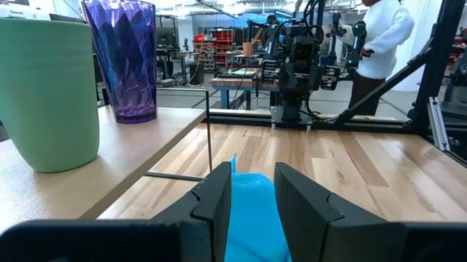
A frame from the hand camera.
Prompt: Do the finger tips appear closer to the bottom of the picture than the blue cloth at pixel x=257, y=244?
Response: No.

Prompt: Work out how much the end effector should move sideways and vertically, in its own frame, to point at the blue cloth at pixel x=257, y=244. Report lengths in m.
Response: Aligning the claw with the blue cloth at pixel x=257, y=244 in the tool frame takes 0.017 m right and 0.173 m down.

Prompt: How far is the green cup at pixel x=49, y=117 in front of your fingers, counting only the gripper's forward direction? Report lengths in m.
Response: Estimated 0.082 m.

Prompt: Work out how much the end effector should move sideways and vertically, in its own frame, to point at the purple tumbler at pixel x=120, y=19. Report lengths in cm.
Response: To center the purple tumbler at pixel x=120, y=19 on the tool axis, the gripper moves 15.2 cm left and 8.9 cm up.

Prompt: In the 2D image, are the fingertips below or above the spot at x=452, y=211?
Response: In the 2D image, the fingertips are above the spot at x=452, y=211.

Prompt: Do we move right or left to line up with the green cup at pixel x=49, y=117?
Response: That's left.

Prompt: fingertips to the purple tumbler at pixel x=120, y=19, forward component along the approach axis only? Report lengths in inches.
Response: I'd say 8.7 in.

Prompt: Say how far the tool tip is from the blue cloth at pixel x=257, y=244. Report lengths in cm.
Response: 21.6 cm, roughly.

